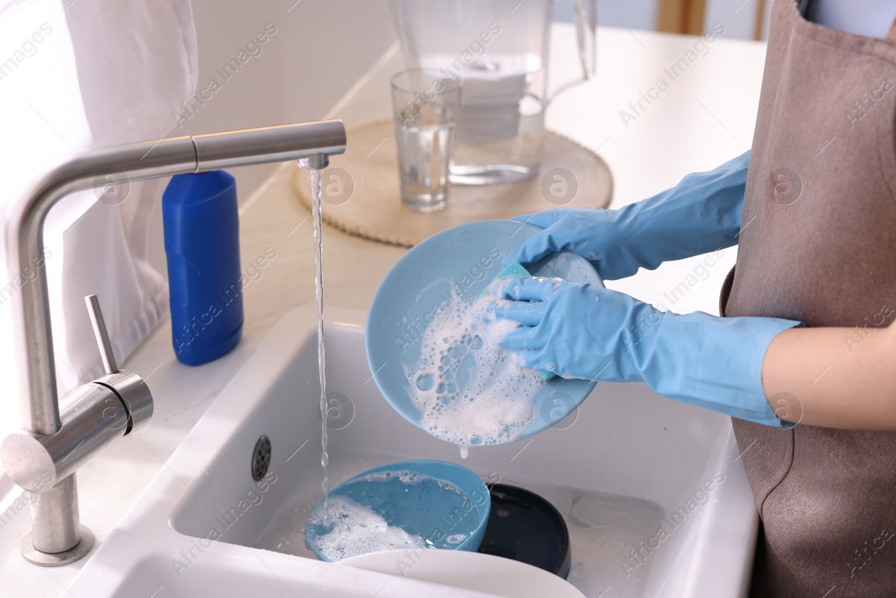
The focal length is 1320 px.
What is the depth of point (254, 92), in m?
1.59
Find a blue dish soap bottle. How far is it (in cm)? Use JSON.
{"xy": [204, 265], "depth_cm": 123.6}
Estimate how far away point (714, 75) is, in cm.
191.6
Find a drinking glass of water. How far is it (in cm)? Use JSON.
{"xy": [424, 135], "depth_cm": 150.6}
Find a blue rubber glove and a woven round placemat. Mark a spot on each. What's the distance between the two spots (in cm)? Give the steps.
Blue rubber glove: at (639, 344), depth: about 108.9 cm
Woven round placemat: at (468, 203), depth: about 158.8 cm
Gap in the image plane: about 20.2 cm
Depth gap = 158.8 - 108.9 = 49.9 cm
Distance = sqrt(gap in the image plane^2 + depth gap^2) = sqrt(20.2^2 + 49.9^2) = 53.8 cm
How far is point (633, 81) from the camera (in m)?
1.90
